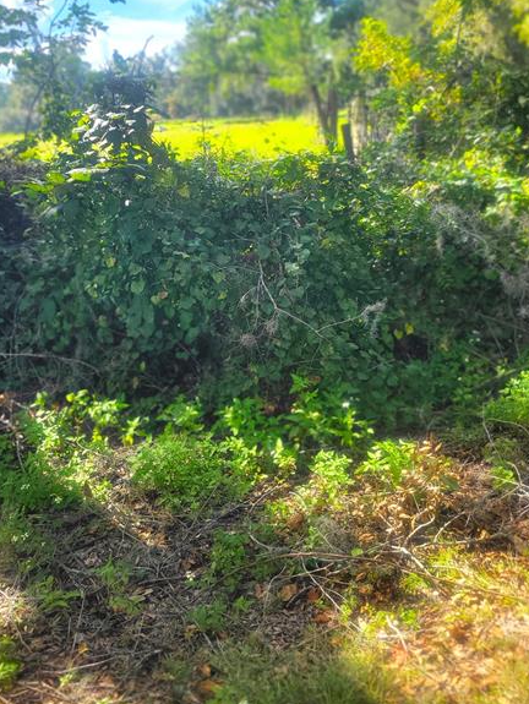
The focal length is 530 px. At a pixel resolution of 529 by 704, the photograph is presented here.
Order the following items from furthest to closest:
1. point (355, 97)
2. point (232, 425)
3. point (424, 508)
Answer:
point (355, 97), point (232, 425), point (424, 508)

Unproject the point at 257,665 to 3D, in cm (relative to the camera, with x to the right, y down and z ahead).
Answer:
(-2, 124, 221)

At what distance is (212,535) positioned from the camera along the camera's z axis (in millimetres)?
2938

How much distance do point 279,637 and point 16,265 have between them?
353cm

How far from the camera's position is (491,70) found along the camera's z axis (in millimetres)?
7104

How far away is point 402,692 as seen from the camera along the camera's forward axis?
2034 mm

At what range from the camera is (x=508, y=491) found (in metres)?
2.85

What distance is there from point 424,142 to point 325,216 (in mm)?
3572

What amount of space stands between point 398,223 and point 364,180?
1.38 feet

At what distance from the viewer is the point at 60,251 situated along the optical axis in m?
4.17

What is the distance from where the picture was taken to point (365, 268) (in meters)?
3.78

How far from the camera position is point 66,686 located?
89.6 inches

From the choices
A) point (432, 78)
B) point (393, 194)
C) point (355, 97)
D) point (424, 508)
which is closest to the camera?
point (424, 508)

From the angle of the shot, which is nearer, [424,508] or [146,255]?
[424,508]

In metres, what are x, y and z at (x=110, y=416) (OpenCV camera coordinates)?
(-1.04, 0.43, 3.74)

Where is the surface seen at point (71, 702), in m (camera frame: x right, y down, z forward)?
(-0.75, 1.36, 2.21)

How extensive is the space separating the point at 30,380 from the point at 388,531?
3.12 meters

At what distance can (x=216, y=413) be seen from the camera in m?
3.67

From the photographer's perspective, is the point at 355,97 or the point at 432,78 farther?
the point at 355,97

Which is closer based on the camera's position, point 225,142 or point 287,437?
point 287,437

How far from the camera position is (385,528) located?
278 cm

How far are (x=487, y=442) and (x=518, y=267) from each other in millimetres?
1436

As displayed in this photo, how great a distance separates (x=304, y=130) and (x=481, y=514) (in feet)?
24.5
